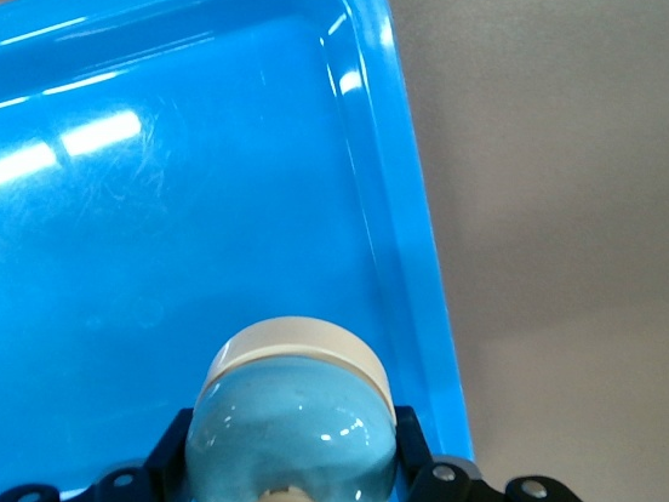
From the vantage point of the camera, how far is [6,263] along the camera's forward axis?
0.218 metres

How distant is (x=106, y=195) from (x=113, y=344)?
0.247ft

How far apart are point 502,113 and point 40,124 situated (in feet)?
0.649

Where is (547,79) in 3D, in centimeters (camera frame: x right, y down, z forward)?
(8.8, -7.1, 19.5)

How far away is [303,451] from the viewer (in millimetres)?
110

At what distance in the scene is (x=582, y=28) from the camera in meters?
0.189

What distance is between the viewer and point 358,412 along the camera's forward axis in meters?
0.117

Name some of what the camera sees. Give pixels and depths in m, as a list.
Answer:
- pale blue bell (291, 441): 0.110 m

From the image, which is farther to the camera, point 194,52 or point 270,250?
point 270,250

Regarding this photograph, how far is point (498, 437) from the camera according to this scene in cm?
24.8

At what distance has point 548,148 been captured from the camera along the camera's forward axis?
0.203m

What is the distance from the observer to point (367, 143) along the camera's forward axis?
19.2 cm

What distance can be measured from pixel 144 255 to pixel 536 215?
18.0 cm

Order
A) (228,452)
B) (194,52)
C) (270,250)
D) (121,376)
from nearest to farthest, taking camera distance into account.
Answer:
(228,452) < (194,52) < (270,250) < (121,376)

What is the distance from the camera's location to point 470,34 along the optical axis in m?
0.190

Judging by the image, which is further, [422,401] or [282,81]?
[422,401]

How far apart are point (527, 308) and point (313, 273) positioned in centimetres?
10.4

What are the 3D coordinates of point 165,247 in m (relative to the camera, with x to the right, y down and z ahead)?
(-0.078, -0.001, 0.215)
